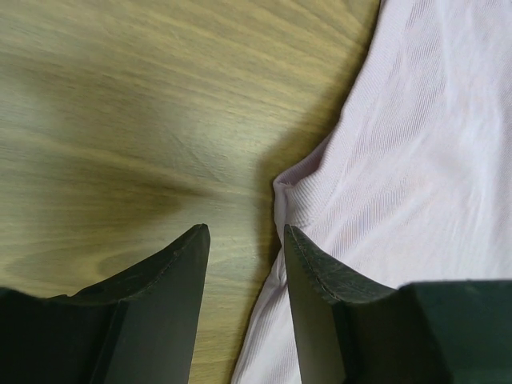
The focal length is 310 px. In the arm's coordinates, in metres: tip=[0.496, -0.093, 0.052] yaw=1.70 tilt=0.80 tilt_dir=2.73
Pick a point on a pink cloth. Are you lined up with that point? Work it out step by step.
Pink cloth: at (402, 194)
Spot straight below the gripper: (221, 214)
Gap right in the picture: about 0.151 m
Gap up in the picture: about -0.005 m, after correcting for the viewing angle (in raw pixels, the point is above the landing spot)
Picture right, in the arm's axes = (cos(yaw), sin(yaw)) = (cos(1.70), sin(1.70)) = (-0.129, 0.992)
Picture up, in the arm's axes = (-sin(yaw), cos(yaw)) = (-0.992, -0.129)
Move = gap right * picture right + gap up * picture up = 0.151 * (-0.129, 0.992) + (-0.005) * (-0.992, -0.129) = (-0.015, 0.150) m
New position = tip + move = (0.496, -0.093) + (-0.015, 0.150) = (0.481, 0.057) m
Length of the move = sqrt((-0.015)^2 + 0.150^2) = 0.151 m
Lined up (within 0.02 m)? 0.151 >= 0.02, so no
